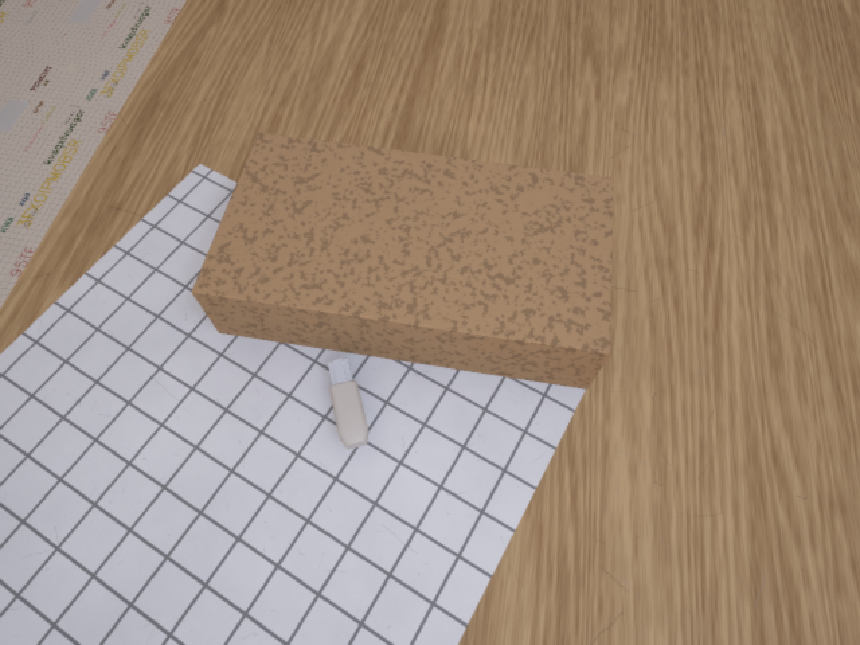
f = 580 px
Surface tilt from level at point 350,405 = 1 degree
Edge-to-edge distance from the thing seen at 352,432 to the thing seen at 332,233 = 0.7 centimetres
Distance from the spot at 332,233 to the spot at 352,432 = 10.9 centimetres
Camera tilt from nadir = 28 degrees
